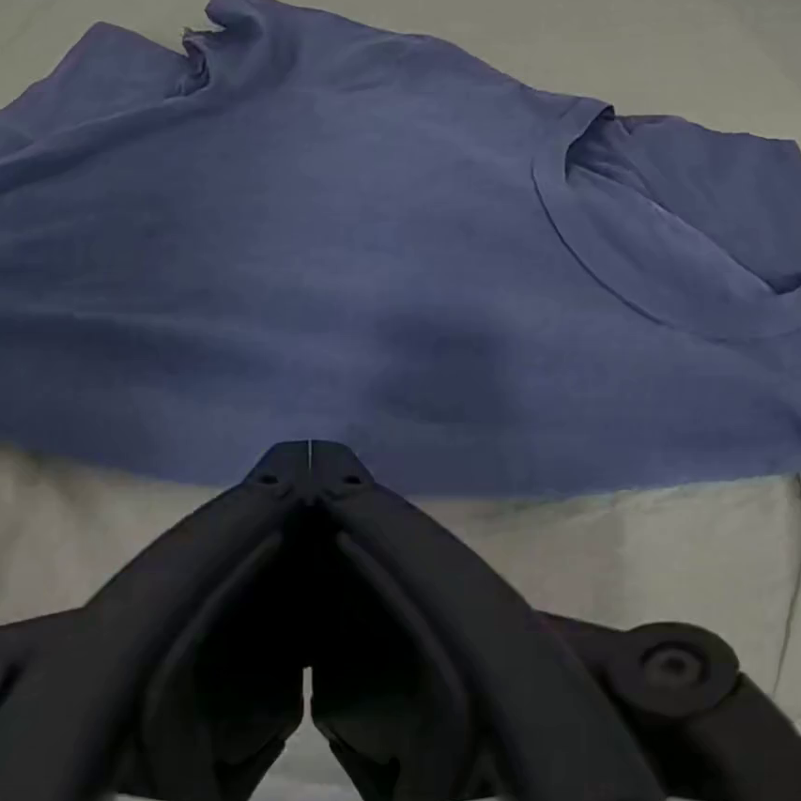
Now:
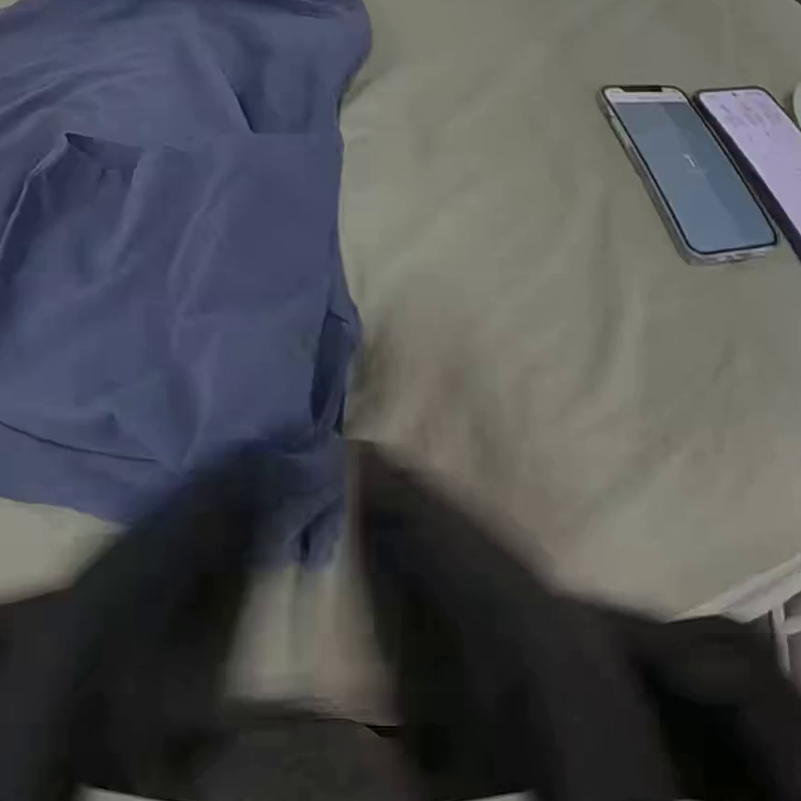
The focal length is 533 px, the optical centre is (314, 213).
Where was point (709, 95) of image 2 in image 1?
out of view
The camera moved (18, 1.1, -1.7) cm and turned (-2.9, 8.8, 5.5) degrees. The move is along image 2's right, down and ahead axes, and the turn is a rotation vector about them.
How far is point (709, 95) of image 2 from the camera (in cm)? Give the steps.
Same point in image 1: out of view, so can't triangulate
Depth ≈ 30.8 cm
